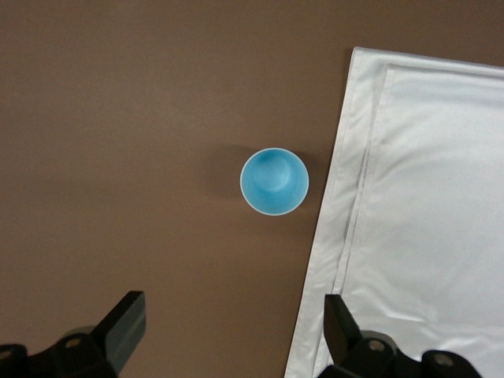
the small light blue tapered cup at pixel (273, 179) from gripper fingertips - 272 millimeters
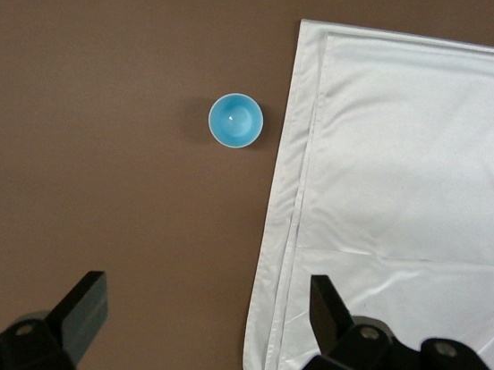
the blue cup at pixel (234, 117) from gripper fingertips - 424 millimeters
